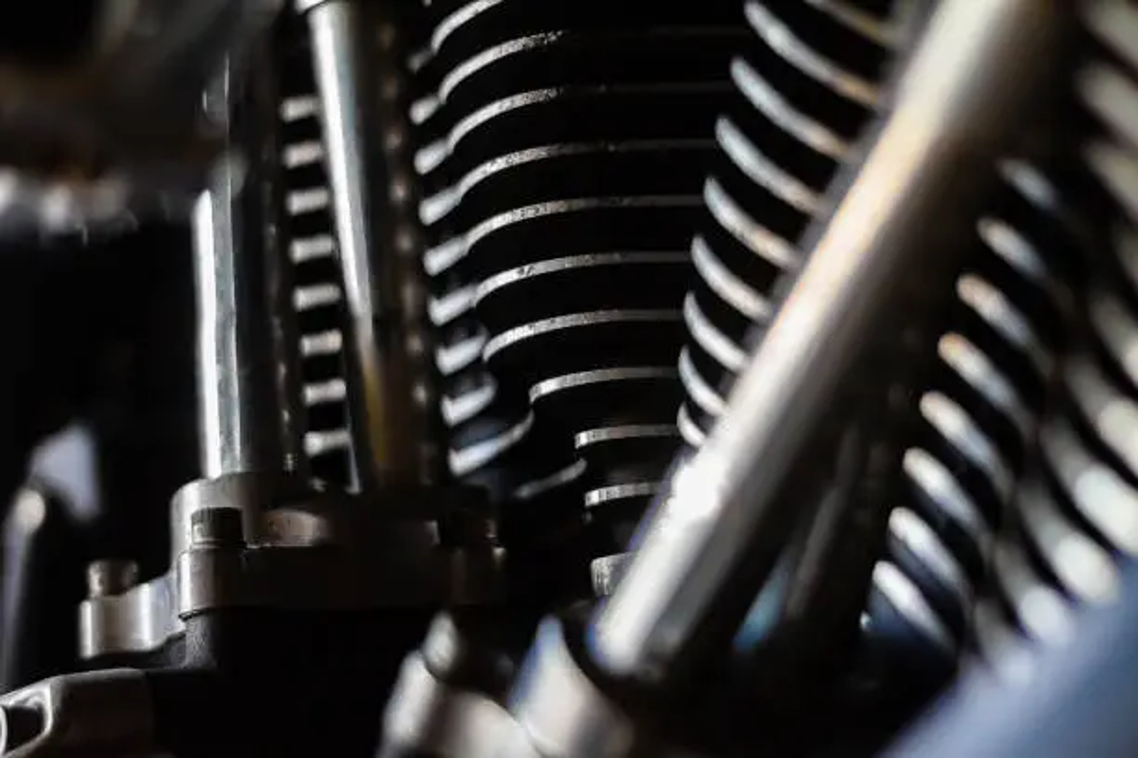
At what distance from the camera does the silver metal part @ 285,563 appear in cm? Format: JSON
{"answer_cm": 60.4}
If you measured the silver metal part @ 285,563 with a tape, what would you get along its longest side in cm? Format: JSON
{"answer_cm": 10.0}
